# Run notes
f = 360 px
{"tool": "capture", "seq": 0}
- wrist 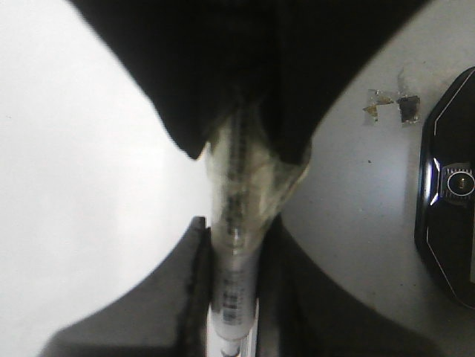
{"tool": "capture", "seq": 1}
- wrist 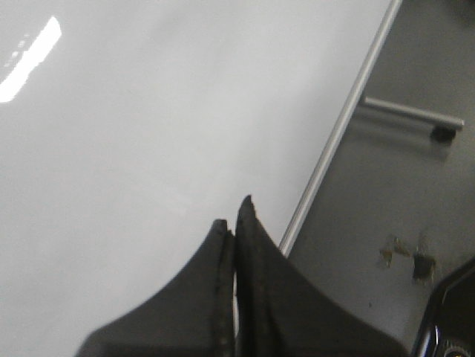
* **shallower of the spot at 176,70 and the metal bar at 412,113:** the spot at 176,70
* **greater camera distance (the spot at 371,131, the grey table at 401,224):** the spot at 371,131
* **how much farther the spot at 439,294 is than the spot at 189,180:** 0.563 metres
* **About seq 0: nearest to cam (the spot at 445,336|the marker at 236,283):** the marker at 236,283
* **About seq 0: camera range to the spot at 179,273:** 0.085 metres
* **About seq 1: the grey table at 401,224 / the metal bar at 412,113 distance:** 0.356 metres
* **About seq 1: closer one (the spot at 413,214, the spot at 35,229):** the spot at 35,229
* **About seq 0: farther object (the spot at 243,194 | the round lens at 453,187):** the round lens at 453,187
